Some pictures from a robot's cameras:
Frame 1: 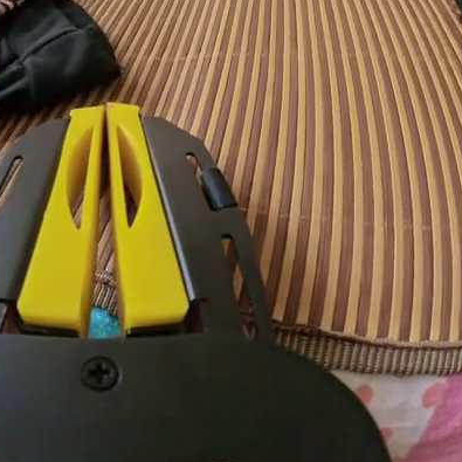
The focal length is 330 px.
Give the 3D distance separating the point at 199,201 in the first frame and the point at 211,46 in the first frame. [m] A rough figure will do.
Around 0.13 m.
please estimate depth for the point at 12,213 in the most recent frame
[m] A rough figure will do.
Approximately 0.07 m.
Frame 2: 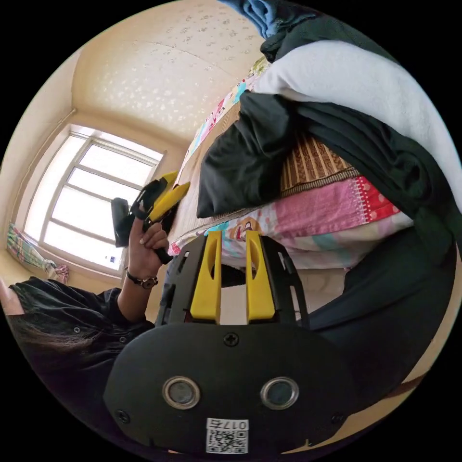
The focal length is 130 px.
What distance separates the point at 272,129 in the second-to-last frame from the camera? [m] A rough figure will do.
0.15 m, roughly.
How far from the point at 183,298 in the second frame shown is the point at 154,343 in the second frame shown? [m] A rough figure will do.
Roughly 0.03 m in a straight line.
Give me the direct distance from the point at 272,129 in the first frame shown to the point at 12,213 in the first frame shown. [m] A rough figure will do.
Around 0.12 m, point to point.
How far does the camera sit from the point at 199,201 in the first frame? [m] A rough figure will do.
Roughly 0.09 m from the viewpoint.
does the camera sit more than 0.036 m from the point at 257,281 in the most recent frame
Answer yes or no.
Yes.
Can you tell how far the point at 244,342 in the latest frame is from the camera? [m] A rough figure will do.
Depth: 0.04 m.
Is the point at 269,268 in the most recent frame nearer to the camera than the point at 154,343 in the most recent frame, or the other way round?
The point at 154,343 in the most recent frame is nearer.
